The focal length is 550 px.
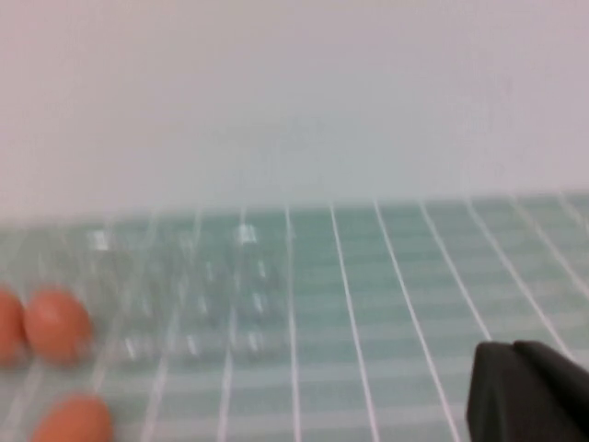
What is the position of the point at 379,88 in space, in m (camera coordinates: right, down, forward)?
(0.089, -0.133, 0.535)

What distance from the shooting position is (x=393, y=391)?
1.147 feet

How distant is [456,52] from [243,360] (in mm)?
345

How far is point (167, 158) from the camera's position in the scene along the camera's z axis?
577 mm

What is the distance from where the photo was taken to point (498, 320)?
15.93 inches

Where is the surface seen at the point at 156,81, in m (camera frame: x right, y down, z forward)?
(-0.125, -0.141, 0.537)

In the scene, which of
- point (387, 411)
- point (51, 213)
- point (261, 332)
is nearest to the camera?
point (387, 411)

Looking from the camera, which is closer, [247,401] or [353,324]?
[247,401]

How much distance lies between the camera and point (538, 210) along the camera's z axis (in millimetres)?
537

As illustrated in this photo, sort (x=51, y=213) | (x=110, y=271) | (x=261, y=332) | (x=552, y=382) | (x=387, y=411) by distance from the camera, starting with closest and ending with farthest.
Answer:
1. (x=552, y=382)
2. (x=387, y=411)
3. (x=261, y=332)
4. (x=110, y=271)
5. (x=51, y=213)

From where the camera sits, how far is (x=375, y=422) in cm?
33.1

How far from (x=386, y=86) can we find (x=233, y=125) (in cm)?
15.5

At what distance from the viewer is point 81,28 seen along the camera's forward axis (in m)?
0.512

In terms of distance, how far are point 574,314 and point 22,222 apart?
1.598ft

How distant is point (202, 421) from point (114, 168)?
1.089 ft

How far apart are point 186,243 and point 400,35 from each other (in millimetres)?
272

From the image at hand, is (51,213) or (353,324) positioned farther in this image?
(51,213)

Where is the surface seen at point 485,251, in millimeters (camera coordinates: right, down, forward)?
(171, 21, 479)

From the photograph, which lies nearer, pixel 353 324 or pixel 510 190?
pixel 353 324

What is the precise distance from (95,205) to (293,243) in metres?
0.213

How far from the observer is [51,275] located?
1.515ft

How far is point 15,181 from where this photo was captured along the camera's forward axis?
0.590 meters

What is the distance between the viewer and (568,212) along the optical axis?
21.09 inches
